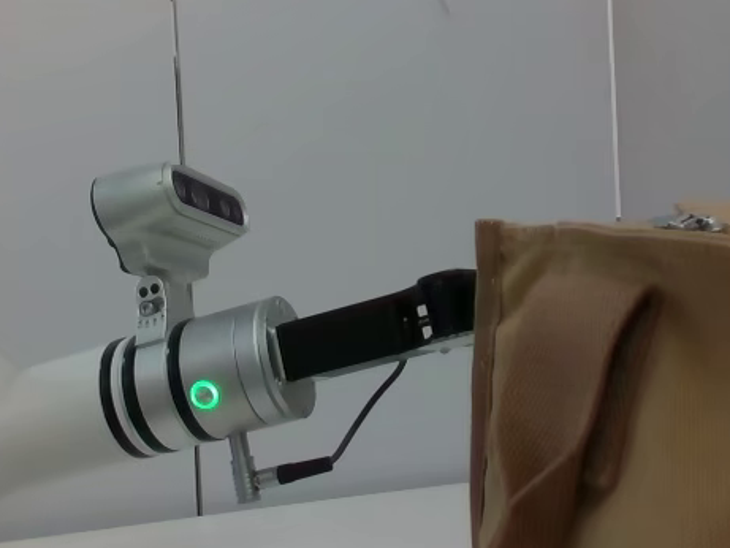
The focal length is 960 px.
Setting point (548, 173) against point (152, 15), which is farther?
point (548, 173)

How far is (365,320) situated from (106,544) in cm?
40.8

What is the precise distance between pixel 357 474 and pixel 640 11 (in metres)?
0.475

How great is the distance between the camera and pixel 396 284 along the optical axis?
0.835 m

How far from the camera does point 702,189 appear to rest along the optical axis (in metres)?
0.803

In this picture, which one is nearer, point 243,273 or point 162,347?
point 162,347

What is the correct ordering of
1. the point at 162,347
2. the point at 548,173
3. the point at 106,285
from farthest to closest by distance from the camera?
the point at 548,173, the point at 106,285, the point at 162,347

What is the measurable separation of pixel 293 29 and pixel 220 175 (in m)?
0.138

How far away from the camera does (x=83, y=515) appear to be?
769mm

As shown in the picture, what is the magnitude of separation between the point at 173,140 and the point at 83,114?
72mm

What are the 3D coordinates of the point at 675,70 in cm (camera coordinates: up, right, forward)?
(17.2, 26.2, 82.0)

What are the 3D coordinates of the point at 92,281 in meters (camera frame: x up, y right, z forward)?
(-0.006, -0.217, 0.758)

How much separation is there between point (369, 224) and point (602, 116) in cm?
24.0

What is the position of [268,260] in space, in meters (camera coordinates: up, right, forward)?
(0.011, -0.081, 0.801)

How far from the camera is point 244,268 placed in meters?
0.795

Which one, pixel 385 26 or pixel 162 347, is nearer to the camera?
pixel 162 347

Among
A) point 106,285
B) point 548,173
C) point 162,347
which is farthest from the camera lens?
point 548,173

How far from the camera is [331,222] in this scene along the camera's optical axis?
0.815 metres

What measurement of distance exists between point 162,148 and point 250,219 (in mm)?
92

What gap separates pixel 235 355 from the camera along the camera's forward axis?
430 mm

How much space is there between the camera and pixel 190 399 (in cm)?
43.3

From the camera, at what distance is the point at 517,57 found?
857mm

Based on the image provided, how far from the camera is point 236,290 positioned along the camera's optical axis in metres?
0.794
